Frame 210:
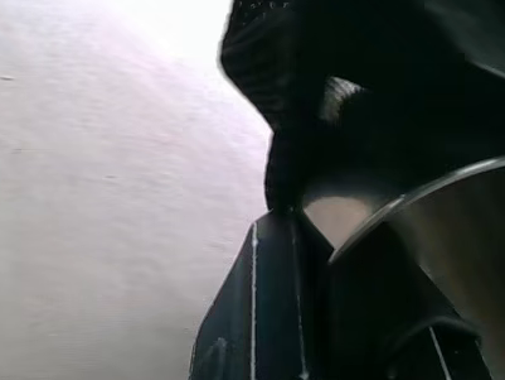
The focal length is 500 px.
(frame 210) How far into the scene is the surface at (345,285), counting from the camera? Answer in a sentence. Its depth is about 6.4 cm.
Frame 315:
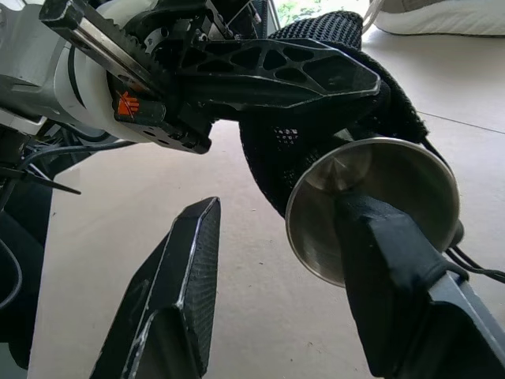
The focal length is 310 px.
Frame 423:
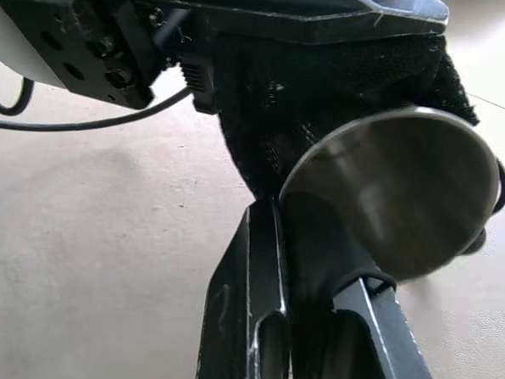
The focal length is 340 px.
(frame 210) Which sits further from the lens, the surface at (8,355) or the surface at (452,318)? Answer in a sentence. The surface at (8,355) is farther.
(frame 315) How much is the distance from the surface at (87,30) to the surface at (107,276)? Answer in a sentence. I'd say 23.1 cm.
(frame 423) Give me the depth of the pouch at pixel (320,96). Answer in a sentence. I'd estimate 8.4 cm.
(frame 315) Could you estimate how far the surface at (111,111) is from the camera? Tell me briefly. Looks like 12.8 cm.
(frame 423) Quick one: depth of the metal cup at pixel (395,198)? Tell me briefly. Looks like 11.5 cm.
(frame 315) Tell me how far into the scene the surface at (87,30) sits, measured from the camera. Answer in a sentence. I'd estimate 8.3 cm.
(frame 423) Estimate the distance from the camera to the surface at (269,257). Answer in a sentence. It's 6.4 cm away.
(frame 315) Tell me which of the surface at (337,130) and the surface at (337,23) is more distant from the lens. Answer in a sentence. I'd go with the surface at (337,23).
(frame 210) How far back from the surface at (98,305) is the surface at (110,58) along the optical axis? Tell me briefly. 7.8 cm, approximately.
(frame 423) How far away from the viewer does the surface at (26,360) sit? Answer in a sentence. That's 14.5 cm.
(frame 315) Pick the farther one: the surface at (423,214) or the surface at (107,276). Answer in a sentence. That's the surface at (107,276).
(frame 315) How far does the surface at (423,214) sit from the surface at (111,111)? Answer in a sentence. That's roughly 12.6 cm.
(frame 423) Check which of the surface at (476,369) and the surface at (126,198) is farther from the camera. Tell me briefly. Farther: the surface at (126,198)
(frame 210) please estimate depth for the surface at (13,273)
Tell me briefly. Roughly 11.9 cm.
